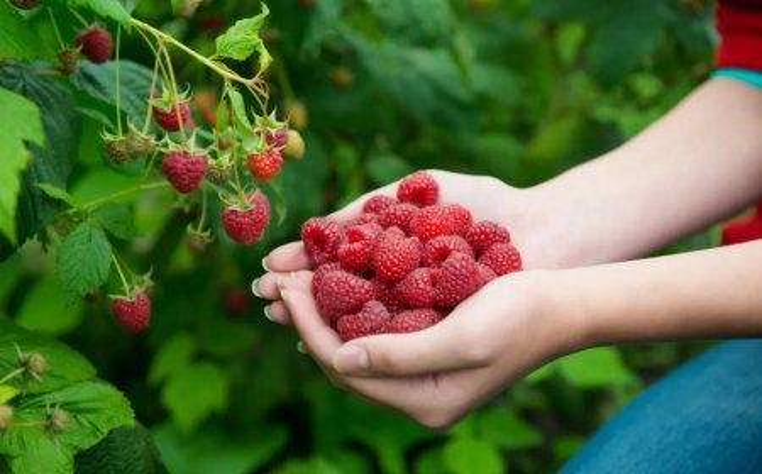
* **the serrated green leaf at (83,259) span across:** 3.0 cm.
* **width of the single raspberry at (342,293) in scene:** 2.0 cm.
* **the pile of raspberries longest visible dimension:** 9.5 cm.
